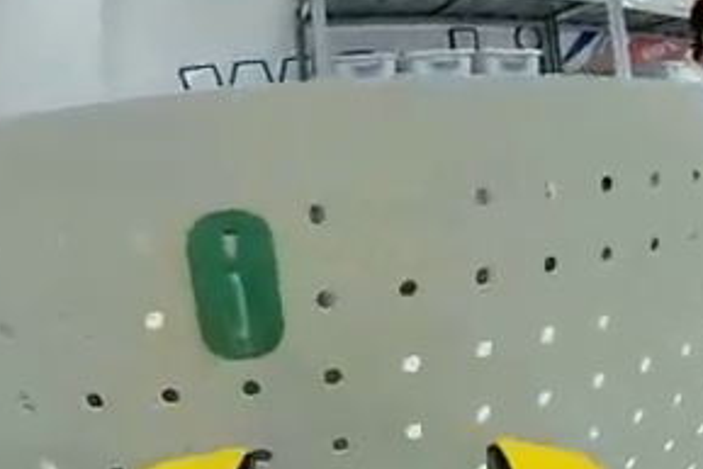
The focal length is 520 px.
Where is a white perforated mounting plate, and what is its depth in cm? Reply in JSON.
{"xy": [594, 321], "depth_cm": 17.7}
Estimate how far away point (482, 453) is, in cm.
17.2
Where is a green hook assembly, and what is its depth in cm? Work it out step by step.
Position in the image: (234, 285)
Edge pixels: (190, 290), (279, 278)
Span in pixels = √((279 − 190)² + (290 − 278)²) = 90 px
Physical span ≈ 2.7 cm
Distance = focal length × physical span ÷ span in pixels = 520 × 2.7 ÷ 90 = 15.6 cm
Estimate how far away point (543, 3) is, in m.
2.389
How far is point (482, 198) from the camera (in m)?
0.161
